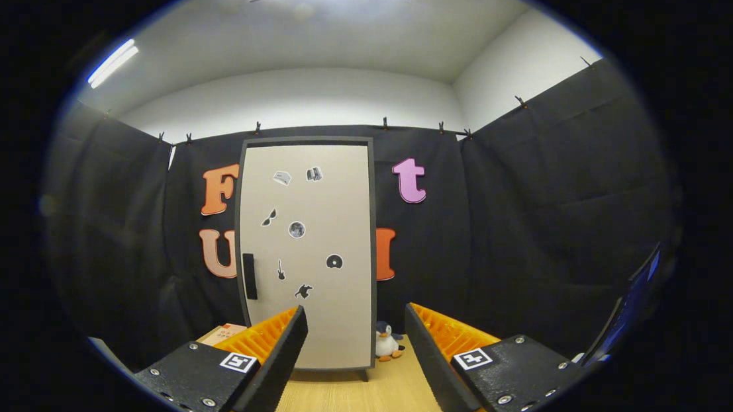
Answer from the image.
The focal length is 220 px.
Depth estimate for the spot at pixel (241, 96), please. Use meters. 1.293 meters.
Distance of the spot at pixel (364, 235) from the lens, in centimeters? 50.7 centimeters.
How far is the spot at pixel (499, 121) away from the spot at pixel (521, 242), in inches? 32.6 inches.
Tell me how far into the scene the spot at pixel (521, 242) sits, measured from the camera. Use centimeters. 92.5 centimeters.
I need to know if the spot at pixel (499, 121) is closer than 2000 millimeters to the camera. Yes.
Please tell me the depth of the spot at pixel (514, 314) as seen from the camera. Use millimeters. 843 millimeters.
